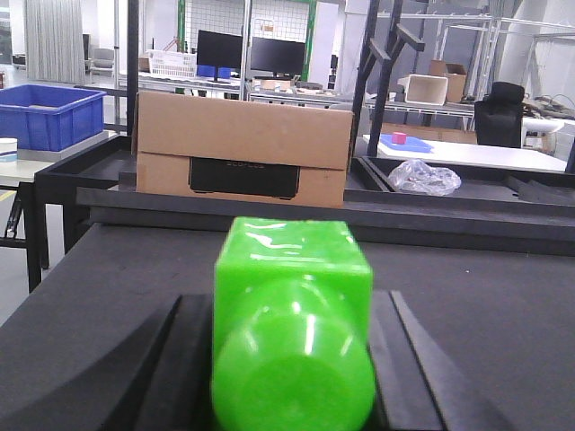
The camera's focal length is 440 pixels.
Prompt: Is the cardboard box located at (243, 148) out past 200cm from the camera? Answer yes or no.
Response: no

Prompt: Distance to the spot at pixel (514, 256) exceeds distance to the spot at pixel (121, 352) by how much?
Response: 91.7cm

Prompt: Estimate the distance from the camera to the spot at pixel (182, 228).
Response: 96.1cm

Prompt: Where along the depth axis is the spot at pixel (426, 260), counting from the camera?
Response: 94.0cm

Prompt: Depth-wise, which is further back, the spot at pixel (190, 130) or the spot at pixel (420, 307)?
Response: the spot at pixel (190, 130)

